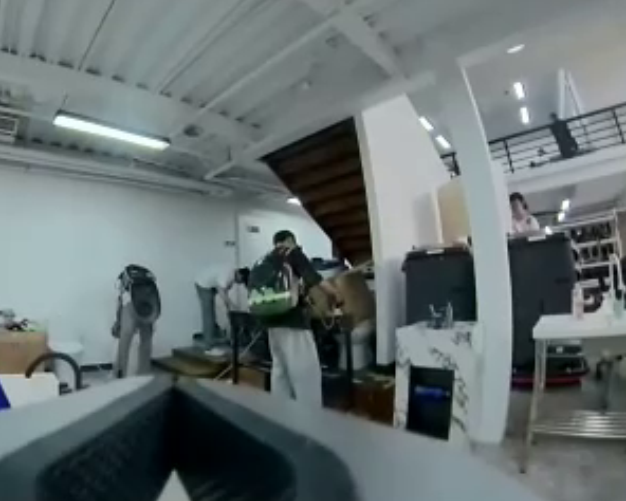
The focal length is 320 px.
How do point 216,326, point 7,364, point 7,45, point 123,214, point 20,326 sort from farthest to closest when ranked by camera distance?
point 216,326
point 123,214
point 20,326
point 7,364
point 7,45

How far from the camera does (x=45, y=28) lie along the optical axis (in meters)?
1.270

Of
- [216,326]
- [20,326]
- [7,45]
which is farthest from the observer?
[216,326]

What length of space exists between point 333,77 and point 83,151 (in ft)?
9.614

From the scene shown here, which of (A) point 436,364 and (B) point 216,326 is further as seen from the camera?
(B) point 216,326

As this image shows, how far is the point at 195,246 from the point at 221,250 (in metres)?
0.463

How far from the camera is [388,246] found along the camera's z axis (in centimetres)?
290.3

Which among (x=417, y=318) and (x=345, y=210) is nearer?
(x=417, y=318)

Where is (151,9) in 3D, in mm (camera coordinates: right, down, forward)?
(-870, -1520, 1482)

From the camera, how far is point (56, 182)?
107.42 inches

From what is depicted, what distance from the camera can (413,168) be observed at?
12.546 ft

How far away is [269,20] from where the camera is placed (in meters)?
1.849

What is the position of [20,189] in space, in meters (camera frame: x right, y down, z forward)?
(-3.061, -0.655, 2.385)

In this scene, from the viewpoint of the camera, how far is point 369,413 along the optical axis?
249.2 cm

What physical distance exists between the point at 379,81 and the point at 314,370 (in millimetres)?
2251

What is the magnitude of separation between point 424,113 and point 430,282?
363.0cm

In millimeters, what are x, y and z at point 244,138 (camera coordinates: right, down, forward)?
(-670, -1184, 3208)

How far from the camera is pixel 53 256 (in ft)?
8.797

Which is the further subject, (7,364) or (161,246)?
(161,246)

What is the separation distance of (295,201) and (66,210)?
3732 millimetres

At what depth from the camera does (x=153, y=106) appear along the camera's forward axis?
231.3 cm

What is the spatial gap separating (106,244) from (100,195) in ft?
2.041

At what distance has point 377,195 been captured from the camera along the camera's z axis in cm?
286.9
